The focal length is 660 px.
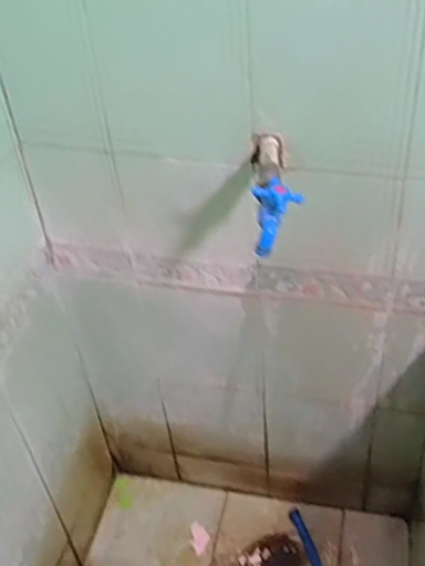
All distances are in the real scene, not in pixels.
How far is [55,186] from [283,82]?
40.3 cm

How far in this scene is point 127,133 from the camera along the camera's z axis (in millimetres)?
901

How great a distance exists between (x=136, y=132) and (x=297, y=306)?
377 mm

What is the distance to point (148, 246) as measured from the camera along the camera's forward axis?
1.039 meters

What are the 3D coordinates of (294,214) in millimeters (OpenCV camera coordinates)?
(117, -99, 912)

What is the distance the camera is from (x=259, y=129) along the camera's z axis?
0.836 meters

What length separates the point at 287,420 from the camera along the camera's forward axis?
1294 millimetres

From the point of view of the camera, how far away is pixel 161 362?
1264 millimetres

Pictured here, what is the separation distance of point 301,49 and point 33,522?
941 mm

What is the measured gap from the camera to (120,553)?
148.1 centimetres

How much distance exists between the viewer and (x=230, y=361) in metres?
1.205

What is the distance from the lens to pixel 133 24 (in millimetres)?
788

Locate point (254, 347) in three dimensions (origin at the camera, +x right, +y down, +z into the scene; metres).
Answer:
(0.075, 0.106, 1.161)

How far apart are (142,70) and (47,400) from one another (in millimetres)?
643

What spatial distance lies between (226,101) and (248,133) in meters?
0.052

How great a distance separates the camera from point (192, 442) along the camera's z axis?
144.9 centimetres

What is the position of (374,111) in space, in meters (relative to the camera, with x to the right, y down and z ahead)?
(0.203, -0.215, 0.786)

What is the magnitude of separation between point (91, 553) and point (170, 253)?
2.559ft

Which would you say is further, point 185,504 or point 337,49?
point 185,504
